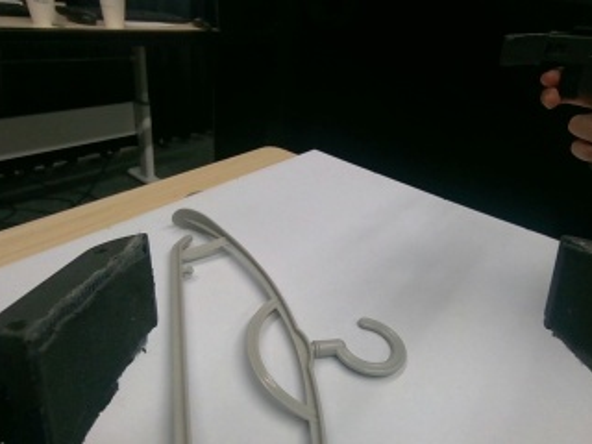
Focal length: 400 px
- How far away from the viewer does point (148, 215) sit?
- 48.3 centimeters.
- How far away from the viewer does point (474, 224) sit?
- 56.8 centimeters.
- How far away from the viewer does point (100, 330) sit?
- 6.8 centimeters.
- How far away from the viewer does point (45, 197) sit?
- 189.0 centimeters.
- How far away from the viewer does point (541, 343) sit?
- 37.2 centimeters.
- How far away from the viewer does point (6, 132) sit?
- 157.2 centimeters.
- How far is point (222, 121) from where the picture was taken?
- 168.9 centimeters.
